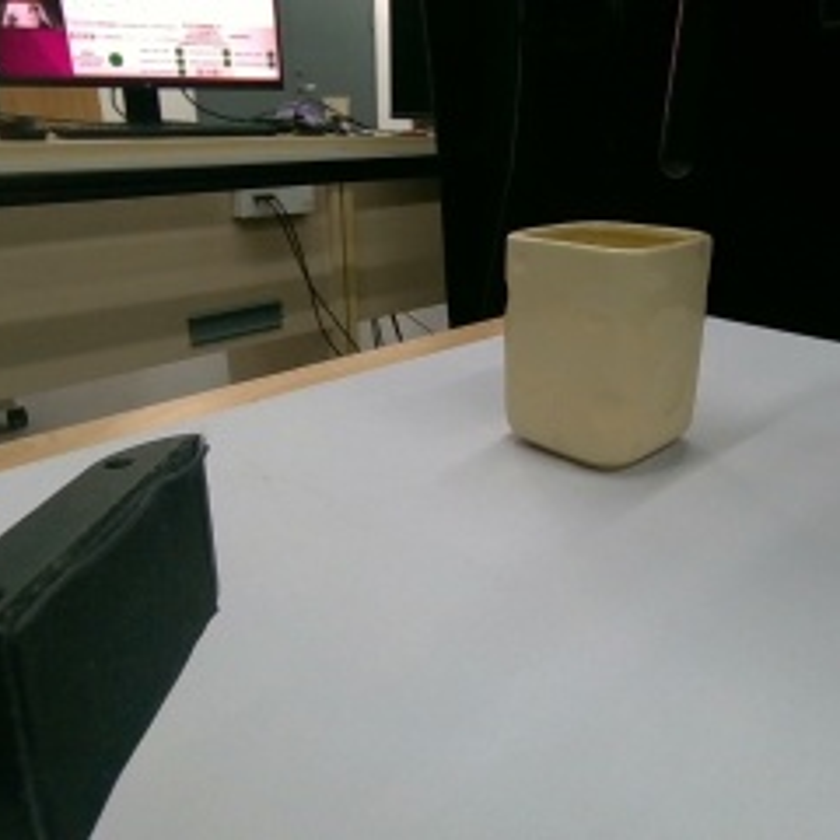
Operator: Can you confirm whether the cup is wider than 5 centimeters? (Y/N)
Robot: Y.
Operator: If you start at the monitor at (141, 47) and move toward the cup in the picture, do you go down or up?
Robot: Down.
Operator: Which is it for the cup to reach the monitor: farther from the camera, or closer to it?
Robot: Farther.
